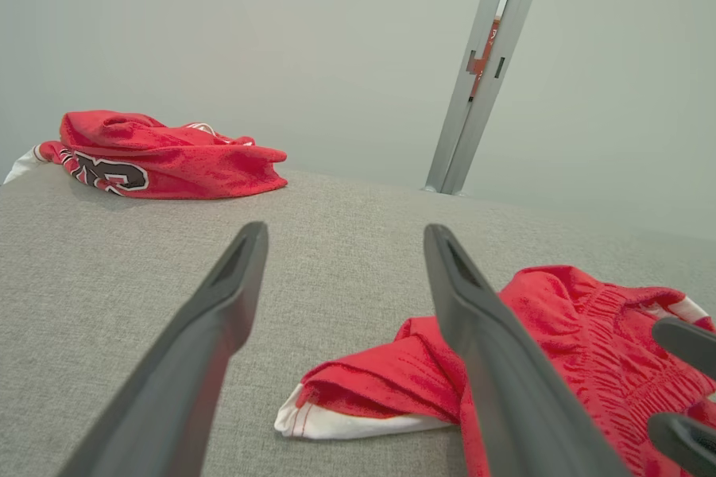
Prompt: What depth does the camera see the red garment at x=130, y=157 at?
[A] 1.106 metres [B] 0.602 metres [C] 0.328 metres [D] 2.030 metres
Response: [C] 0.328 metres

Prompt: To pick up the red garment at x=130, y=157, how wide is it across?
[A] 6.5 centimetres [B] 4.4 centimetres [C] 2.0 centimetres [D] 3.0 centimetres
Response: [A] 6.5 centimetres

